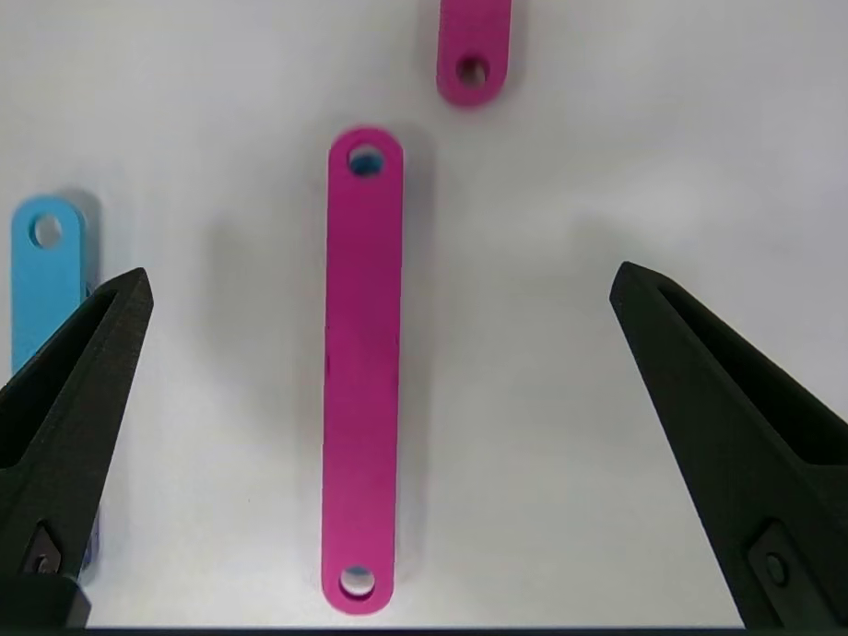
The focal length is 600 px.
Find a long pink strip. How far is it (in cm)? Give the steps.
Pixel: (488, 3)
Endpoints: (438, 37), (508, 40)
Size in pixels = sqrt((508 - 438)^2 + (40 - 37)^2) = 70 px
Actual size ≈ 1.8 cm
Distance = focal length * actual size / size in pixels = 600 * 1.8 / 70 = 15.4 cm
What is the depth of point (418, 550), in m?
0.169
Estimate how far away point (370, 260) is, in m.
0.157
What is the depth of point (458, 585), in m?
0.168
